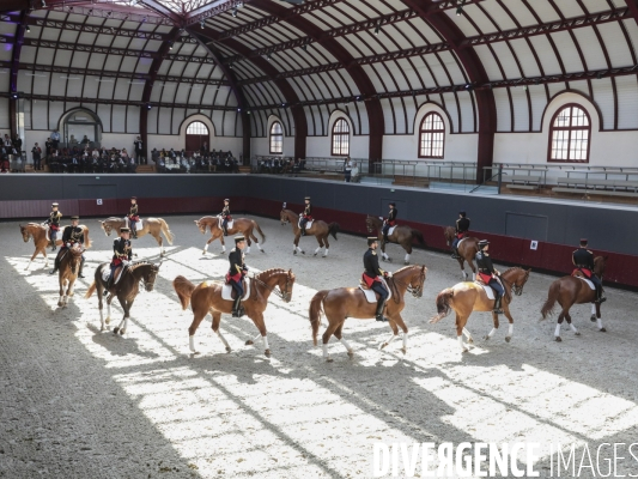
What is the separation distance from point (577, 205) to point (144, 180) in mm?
23555

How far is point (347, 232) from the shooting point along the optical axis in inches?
1123

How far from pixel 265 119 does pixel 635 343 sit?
35.5m

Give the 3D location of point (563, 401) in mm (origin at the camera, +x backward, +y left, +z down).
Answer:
(-8912, -3707, 2462)

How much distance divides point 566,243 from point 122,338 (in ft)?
46.0

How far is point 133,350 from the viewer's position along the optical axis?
1114 centimetres

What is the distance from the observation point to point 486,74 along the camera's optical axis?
26417mm

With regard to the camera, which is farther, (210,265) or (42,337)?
(210,265)

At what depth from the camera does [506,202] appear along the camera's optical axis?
20957mm

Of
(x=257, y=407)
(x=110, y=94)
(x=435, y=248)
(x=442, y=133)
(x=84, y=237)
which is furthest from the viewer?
(x=110, y=94)

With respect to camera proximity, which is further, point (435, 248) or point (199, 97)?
point (199, 97)

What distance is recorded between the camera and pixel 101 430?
7.75m

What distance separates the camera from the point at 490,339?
39.2 feet

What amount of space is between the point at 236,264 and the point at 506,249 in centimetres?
1331

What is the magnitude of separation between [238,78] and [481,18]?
2234 centimetres

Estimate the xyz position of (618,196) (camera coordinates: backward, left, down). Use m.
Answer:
(-18.41, -9.40, -1.33)

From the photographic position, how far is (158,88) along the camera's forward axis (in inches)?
1596

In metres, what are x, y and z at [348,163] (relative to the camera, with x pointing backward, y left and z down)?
(-32.89, -1.67, -4.24)

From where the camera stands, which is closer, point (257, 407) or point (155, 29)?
point (257, 407)

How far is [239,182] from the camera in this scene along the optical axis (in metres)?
36.5

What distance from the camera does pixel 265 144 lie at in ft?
145

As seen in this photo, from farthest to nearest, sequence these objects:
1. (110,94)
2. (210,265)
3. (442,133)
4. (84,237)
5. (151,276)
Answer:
1. (110,94)
2. (442,133)
3. (210,265)
4. (84,237)
5. (151,276)

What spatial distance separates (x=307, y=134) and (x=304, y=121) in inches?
35.5
